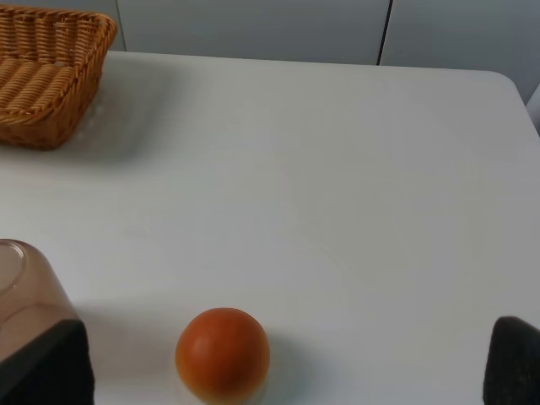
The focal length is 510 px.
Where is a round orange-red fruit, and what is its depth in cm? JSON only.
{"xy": [224, 351], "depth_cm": 33.1}
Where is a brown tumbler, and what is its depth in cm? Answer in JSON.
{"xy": [21, 288], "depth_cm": 31.8}
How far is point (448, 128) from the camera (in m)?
0.584
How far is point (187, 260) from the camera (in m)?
0.448
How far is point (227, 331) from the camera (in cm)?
33.9
